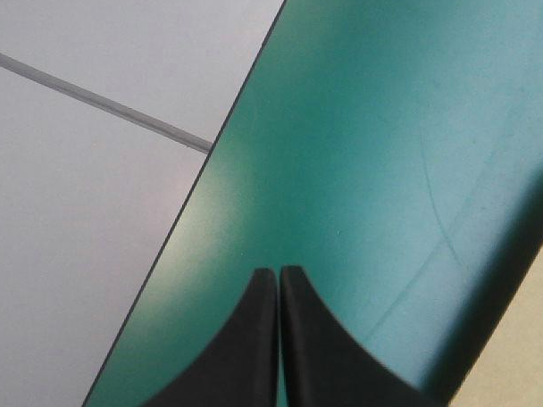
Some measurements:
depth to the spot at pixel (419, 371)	31 cm
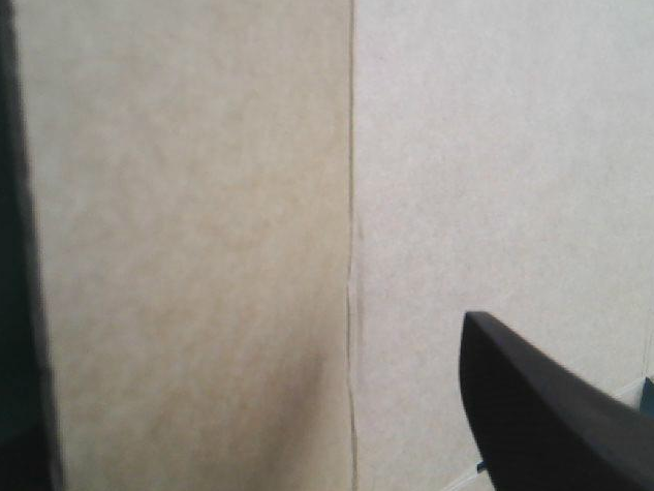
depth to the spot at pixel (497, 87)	17 cm
